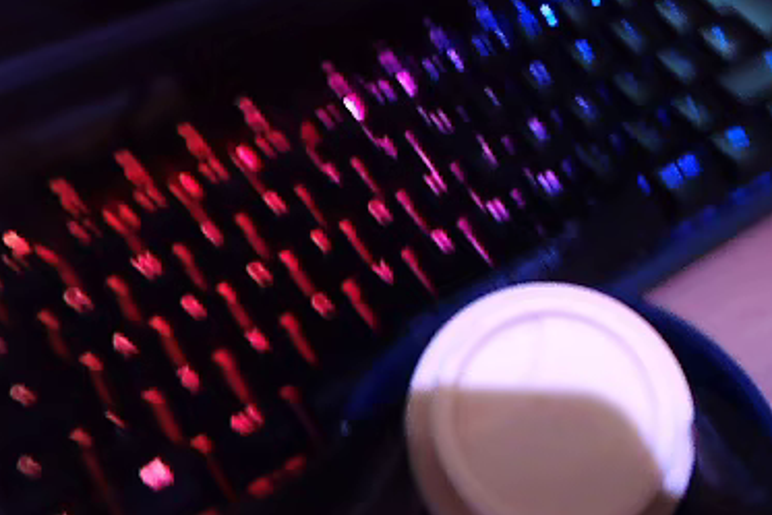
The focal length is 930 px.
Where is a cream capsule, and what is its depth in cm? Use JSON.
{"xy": [551, 425], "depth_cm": 11.5}
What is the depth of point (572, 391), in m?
0.117
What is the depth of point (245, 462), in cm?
22.9
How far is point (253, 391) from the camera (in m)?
0.238
